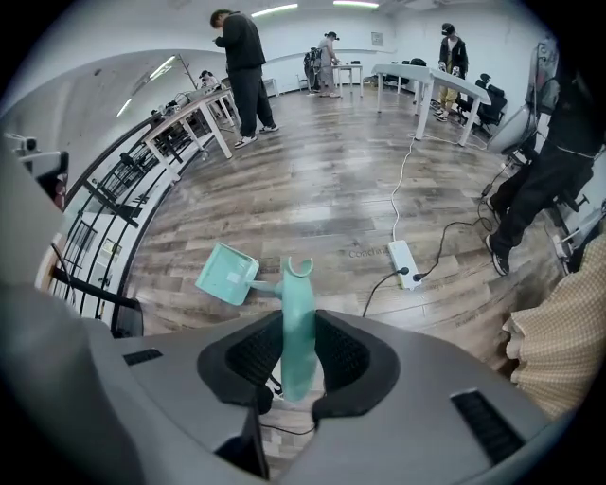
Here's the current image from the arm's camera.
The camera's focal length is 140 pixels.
Prompt: Which object has the greater depth, the teal handle @ x=295, y=332 or the pan @ x=228, y=274?
Response: the pan

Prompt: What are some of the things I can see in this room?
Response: People, tables, a dustpan, a power strip, cables and checked fabric.

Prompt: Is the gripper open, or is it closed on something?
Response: It is closed on a teal handle.

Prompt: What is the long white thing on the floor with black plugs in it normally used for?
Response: It is a power strip, used to plug several electrical devices into one outlet.

